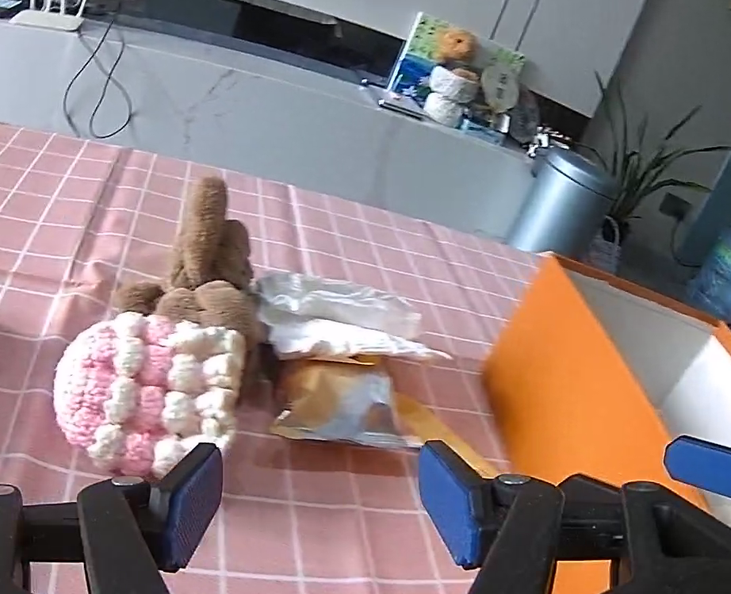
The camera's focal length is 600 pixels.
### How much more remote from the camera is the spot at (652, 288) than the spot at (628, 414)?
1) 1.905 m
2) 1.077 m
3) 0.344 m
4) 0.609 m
1

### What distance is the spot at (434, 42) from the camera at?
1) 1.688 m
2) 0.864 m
1

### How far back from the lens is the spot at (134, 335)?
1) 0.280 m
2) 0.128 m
1

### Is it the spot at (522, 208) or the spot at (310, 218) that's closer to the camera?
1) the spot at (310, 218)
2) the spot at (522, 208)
1

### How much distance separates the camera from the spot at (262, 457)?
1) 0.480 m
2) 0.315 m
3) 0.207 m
2

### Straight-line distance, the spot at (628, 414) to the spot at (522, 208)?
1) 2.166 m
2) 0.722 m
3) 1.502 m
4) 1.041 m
3

